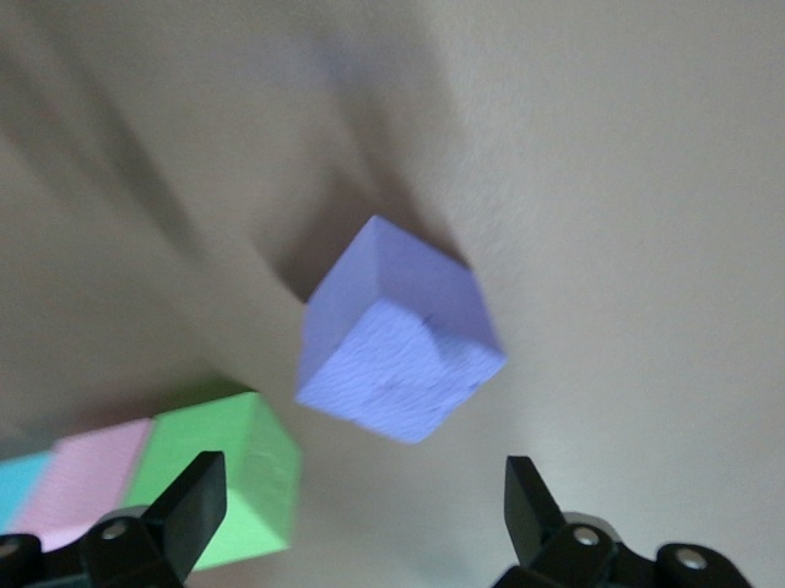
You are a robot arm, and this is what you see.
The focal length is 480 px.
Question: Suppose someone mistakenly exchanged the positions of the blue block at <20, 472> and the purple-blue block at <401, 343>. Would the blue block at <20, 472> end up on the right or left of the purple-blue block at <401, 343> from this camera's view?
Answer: Right.

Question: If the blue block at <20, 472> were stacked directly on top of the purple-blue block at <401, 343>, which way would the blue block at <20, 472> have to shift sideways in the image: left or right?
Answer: Right.

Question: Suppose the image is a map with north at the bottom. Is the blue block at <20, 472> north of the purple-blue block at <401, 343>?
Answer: Yes.

